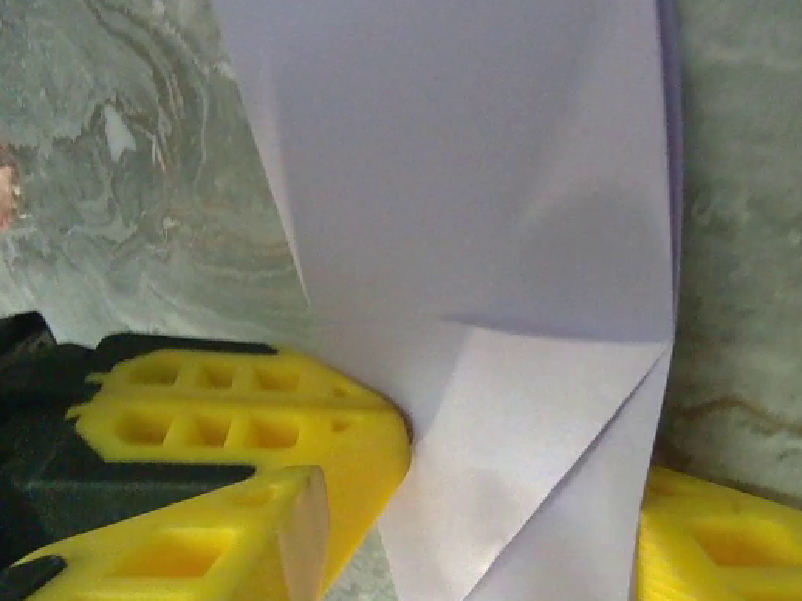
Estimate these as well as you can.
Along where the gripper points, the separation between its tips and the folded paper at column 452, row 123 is 3.5 centimeters.
